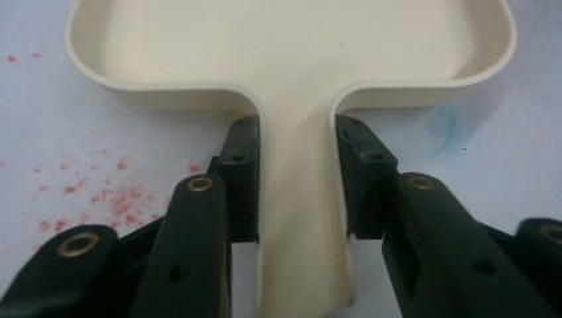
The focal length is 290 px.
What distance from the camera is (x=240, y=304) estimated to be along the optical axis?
4.52 inches

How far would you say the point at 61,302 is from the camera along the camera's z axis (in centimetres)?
4.2

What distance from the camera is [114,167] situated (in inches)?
5.09

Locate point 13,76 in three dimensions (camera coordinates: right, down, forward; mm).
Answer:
(-132, -41, 141)

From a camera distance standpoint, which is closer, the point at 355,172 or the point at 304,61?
the point at 355,172

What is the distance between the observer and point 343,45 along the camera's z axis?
131 mm

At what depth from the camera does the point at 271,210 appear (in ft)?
0.361

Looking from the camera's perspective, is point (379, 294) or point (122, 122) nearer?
point (379, 294)

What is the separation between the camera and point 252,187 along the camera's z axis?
77 millimetres

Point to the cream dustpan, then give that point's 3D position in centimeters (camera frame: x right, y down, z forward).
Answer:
(292, 60), at (0.5, -4.4, 12.9)

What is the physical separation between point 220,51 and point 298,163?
2.48 inches

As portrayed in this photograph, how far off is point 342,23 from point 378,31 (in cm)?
1.7

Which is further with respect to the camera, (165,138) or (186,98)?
(165,138)

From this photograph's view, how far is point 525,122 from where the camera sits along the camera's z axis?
5.07 inches

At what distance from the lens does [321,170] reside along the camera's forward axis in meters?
0.113

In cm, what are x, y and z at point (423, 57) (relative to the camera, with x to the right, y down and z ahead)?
(6.3, -4.5, 12.7)

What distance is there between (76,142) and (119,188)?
3.2 centimetres

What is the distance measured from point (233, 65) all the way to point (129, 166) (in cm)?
6.5
